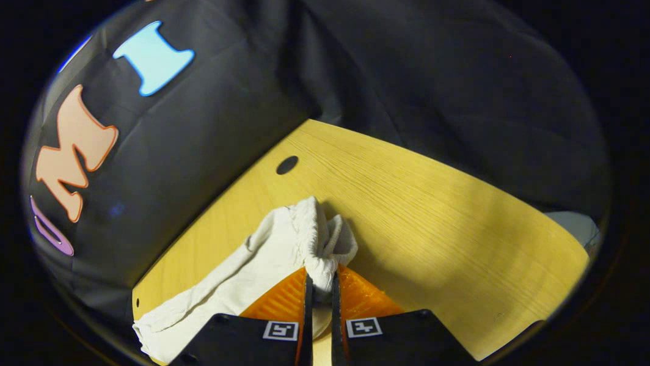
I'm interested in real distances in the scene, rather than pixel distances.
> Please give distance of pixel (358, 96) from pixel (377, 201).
About 52.3 centimeters
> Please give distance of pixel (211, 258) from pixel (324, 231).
About 28.6 centimeters
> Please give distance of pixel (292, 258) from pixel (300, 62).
About 57.0 centimeters
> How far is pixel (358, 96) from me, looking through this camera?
About 61.2 centimeters
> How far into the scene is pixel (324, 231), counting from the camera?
About 18.7 centimeters
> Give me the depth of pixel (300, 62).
About 47.6 centimeters
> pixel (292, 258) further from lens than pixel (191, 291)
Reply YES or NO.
NO
